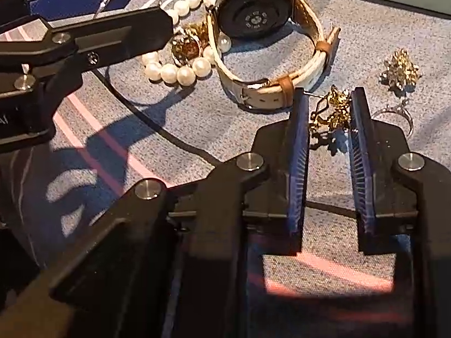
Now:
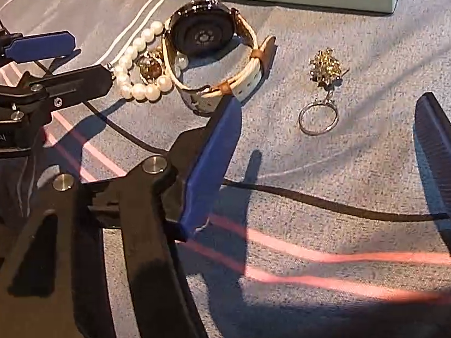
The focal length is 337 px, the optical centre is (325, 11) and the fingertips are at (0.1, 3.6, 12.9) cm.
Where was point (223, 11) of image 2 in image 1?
out of view
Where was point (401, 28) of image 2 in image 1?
out of view
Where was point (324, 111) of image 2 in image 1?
[395, 120]
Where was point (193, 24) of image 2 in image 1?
[247, 2]
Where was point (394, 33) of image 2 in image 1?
out of view
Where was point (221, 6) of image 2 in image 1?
out of view
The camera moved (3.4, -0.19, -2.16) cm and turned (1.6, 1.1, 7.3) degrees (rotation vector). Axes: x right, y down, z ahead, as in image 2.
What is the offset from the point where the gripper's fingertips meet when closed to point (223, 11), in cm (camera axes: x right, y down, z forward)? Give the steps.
Same point in image 1: out of view, so can't triangulate
Depth ≈ 18.5 cm
Right of the camera ≈ -5.8 cm
Down from the camera ≈ 0.0 cm
Offset = (right, down, depth) - fingertips = (-5.8, 0.0, 18.5) - (0.1, 3.6, 12.9) = (-5.9, -3.6, 5.6) cm
Between the fingers? no
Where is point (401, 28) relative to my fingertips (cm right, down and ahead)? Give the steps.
Same point in image 1: out of view, so can't triangulate
Depth ≈ 18.5 cm
Right of the camera = (x - centre x) · depth / focal length = (401 - 325) · 18.5 / 337 = 4.2 cm
Down from the camera = (y - centre y) · depth / focal length = (28 - 11) · 18.5 / 337 = 0.9 cm
Offset = (right, down, depth) - fingertips = (4.2, 0.9, 18.5) - (0.1, 3.6, 12.9) = (4.1, -2.7, 5.6) cm
Between the fingers? no
